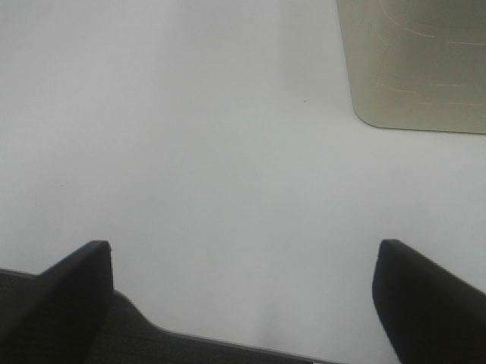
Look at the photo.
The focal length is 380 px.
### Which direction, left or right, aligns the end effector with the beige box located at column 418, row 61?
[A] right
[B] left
A

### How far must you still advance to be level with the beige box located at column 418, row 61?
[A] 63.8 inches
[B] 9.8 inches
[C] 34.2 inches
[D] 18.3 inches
B

